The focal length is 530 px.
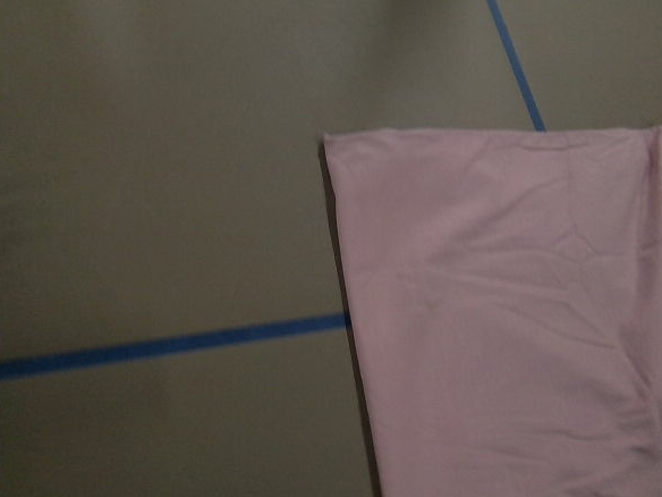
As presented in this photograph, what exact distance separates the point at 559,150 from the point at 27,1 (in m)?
0.41

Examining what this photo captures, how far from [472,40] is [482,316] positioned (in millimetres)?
241

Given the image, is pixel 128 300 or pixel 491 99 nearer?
pixel 128 300

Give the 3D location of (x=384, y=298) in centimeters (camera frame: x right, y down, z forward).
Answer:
(3.5, 3.3, 34.1)

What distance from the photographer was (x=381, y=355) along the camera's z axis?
326 millimetres

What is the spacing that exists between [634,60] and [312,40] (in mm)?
310

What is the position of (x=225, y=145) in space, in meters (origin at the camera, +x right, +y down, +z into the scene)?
(-0.071, -0.069, 0.355)

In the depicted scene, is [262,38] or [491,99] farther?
[491,99]

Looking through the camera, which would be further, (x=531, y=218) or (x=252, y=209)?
(x=531, y=218)

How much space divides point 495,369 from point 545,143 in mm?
194

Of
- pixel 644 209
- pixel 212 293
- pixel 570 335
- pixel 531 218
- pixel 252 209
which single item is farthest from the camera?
pixel 644 209

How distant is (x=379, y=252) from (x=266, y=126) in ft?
0.39

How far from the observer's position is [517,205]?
39.5 cm

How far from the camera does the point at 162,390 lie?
0.958ft

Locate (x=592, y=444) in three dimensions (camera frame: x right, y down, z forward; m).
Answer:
(0.169, 0.127, 0.340)

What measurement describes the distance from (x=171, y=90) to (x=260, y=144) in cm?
7.1

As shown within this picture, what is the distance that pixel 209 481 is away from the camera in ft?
0.92

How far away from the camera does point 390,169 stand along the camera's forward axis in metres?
0.38

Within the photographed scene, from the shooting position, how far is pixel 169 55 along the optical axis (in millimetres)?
370

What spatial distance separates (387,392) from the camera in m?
0.32

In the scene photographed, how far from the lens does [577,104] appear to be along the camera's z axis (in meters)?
0.45

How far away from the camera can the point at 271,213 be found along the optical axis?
1.133 ft

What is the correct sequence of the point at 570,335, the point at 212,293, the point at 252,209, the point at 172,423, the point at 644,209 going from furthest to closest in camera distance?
the point at 644,209 > the point at 570,335 > the point at 252,209 > the point at 212,293 > the point at 172,423
